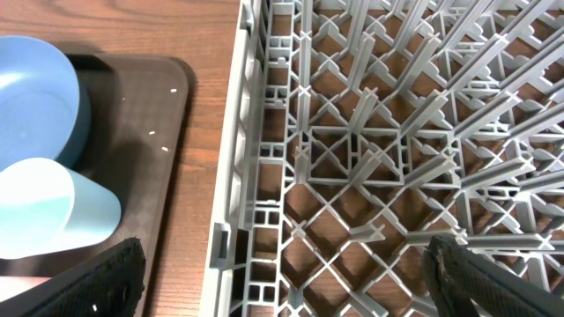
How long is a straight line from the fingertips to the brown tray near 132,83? Around 32.8 centimetres.
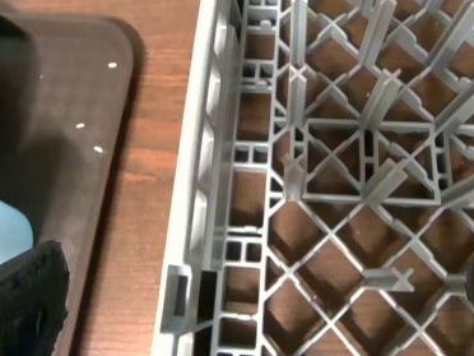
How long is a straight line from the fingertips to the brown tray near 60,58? Around 31.9 centimetres.
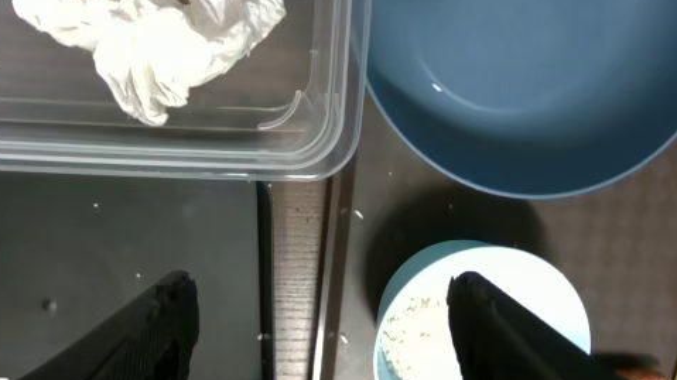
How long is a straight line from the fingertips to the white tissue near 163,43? Around 14.8 centimetres.
